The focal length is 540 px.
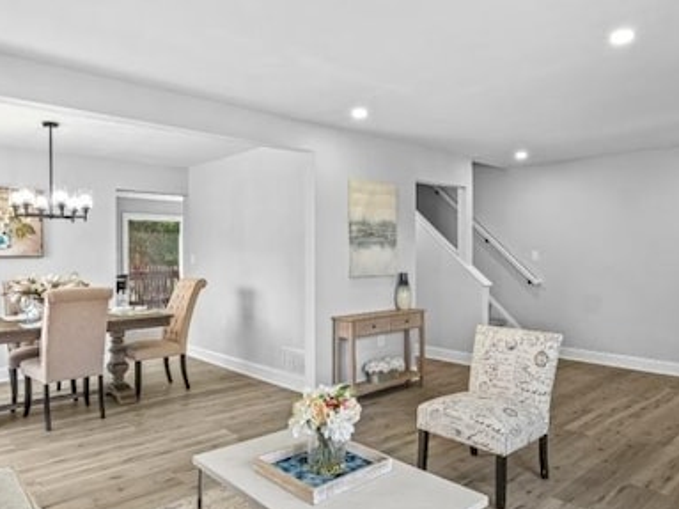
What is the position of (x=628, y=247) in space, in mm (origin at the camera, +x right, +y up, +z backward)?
(3227, 80, -5795)

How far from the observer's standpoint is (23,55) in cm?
316

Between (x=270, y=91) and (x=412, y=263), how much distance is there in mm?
2524

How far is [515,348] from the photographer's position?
3.06 m

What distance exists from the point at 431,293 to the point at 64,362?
3943 millimetres

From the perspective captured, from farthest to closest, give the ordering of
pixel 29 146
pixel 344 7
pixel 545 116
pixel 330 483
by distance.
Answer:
pixel 29 146, pixel 545 116, pixel 344 7, pixel 330 483

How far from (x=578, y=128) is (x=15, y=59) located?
14.1 ft

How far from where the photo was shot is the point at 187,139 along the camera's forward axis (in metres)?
5.20

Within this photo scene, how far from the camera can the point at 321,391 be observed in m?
2.12

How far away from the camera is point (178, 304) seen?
531cm

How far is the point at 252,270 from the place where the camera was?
230 inches

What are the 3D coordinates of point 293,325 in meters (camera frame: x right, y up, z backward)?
(-0.43, -0.68, -5.27)

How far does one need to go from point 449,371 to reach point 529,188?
102 inches

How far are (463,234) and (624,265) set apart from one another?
1828 mm

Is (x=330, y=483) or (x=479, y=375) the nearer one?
(x=330, y=483)

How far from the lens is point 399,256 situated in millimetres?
5451

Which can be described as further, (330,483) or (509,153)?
(509,153)

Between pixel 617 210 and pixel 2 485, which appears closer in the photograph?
pixel 2 485

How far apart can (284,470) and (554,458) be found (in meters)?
2.08

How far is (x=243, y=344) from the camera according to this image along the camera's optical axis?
5.95 m

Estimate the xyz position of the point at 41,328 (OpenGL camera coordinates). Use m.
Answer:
(-2.27, -0.57, -4.33)

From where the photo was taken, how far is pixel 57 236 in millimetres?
6199

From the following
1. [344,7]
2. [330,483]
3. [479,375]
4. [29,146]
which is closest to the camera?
[330,483]
